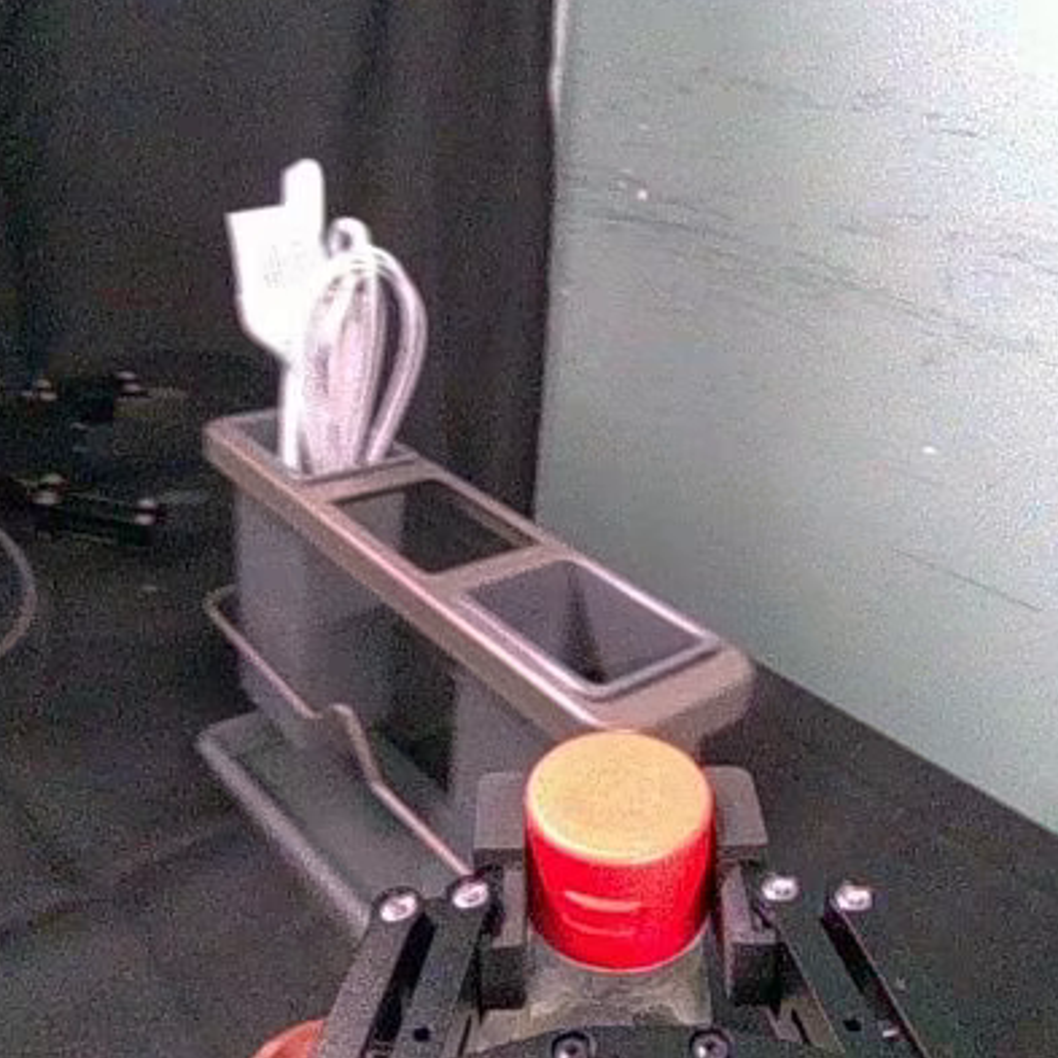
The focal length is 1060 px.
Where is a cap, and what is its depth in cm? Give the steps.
Position in the image: (617, 806)
Edges: (619, 733), (619, 967)
Span in the image = 967 − 733 = 234 px
Physical span ≈ 3.0 cm
Distance = focal length × physical span ÷ span in the image = 1060 × 3.0 ÷ 234 = 13.6 cm
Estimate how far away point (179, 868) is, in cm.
41.1
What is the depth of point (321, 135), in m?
0.967
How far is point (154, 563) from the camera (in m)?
0.623
